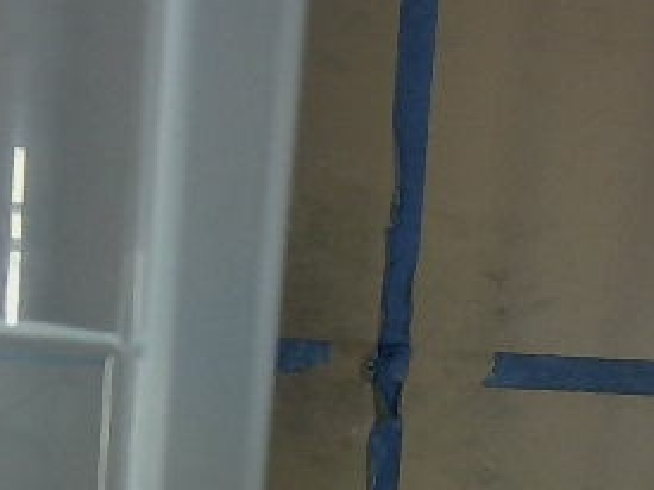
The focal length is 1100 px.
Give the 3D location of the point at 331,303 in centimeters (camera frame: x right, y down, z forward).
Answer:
(0.1, 1.6, 31.0)

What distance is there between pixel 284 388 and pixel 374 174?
0.214 feet

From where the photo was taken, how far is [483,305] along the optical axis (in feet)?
1.022

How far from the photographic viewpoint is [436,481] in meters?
0.315

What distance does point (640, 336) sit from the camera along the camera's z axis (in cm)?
31.4

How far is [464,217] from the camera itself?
30.9 centimetres

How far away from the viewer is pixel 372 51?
304mm

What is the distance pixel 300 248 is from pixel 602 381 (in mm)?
95

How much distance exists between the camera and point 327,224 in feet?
1.010

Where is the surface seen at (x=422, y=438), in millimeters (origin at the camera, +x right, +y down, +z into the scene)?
(28, 56, 314)

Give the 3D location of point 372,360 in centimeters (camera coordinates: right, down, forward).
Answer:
(1.3, 3.3, 31.1)

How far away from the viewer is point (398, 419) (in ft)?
1.028

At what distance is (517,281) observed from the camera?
311mm

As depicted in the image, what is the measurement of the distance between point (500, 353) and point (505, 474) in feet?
0.119

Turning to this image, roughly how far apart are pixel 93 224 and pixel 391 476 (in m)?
0.110

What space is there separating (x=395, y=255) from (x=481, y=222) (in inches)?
1.01

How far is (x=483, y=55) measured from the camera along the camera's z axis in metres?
0.306

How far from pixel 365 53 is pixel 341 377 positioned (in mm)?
89
